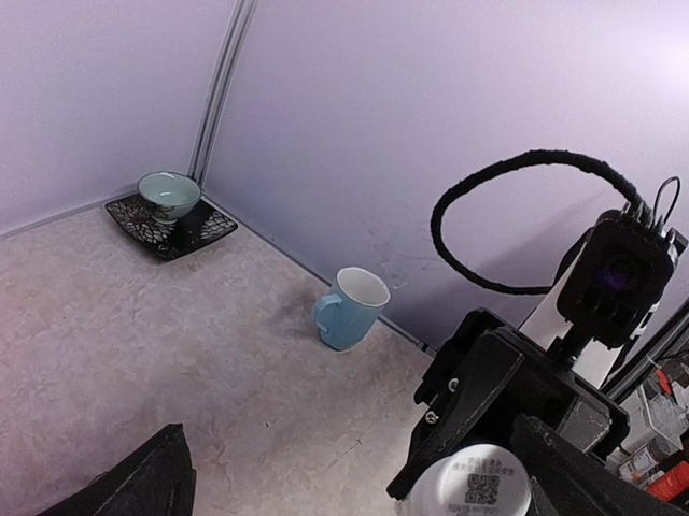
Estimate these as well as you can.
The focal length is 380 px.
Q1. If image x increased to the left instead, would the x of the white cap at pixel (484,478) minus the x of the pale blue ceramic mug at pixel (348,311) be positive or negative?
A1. negative

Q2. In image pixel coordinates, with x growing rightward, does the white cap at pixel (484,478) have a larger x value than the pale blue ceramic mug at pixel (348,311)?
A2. yes

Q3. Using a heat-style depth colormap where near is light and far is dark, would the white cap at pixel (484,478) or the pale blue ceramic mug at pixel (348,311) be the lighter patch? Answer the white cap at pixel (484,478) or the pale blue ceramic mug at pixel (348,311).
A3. the white cap

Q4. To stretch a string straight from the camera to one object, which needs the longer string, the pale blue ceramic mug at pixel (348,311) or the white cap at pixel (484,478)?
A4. the pale blue ceramic mug

